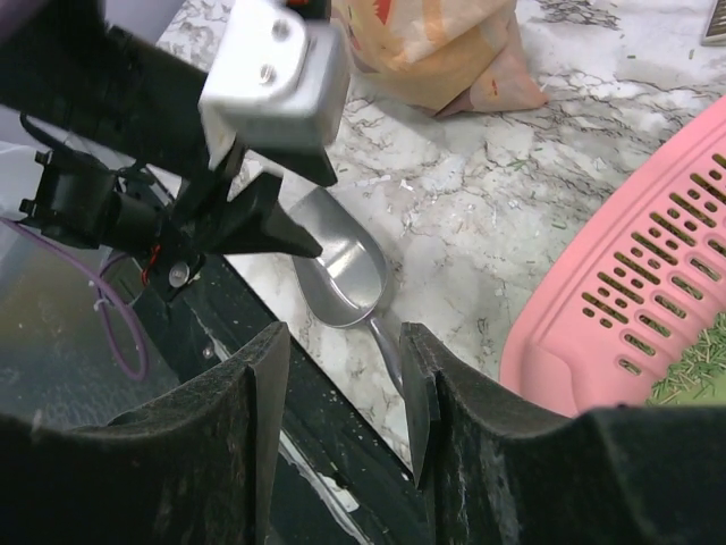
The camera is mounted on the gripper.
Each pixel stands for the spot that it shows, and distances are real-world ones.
The segment joining the spot at pixel x=615, y=106 and the spot at pixel x=33, y=182 has a length of 49.9 cm.
The depth gap between the spot at pixel x=217, y=436 and the farther spot at pixel x=643, y=229 is 15.7 cm.
Seen from the camera, the spot at pixel x=422, y=496 lies at a depth of 10.0 cm.
Depth-wise, the spot at pixel x=33, y=182 exceeds the spot at pixel x=615, y=106 by 5.8 cm.
